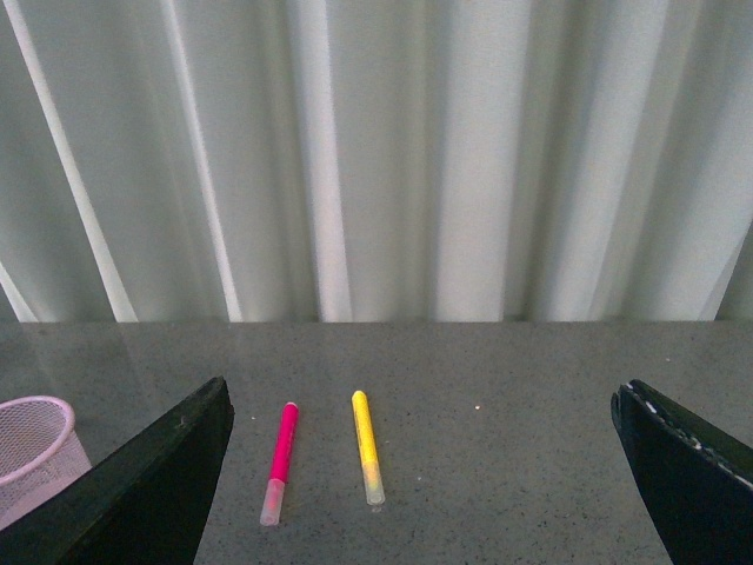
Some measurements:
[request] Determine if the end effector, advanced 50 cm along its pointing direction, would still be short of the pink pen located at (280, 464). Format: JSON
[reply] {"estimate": false}
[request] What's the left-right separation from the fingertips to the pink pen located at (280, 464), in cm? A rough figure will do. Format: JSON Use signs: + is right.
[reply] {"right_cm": -10}
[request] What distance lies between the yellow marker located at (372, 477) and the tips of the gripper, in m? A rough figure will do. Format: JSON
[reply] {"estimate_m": 0.35}
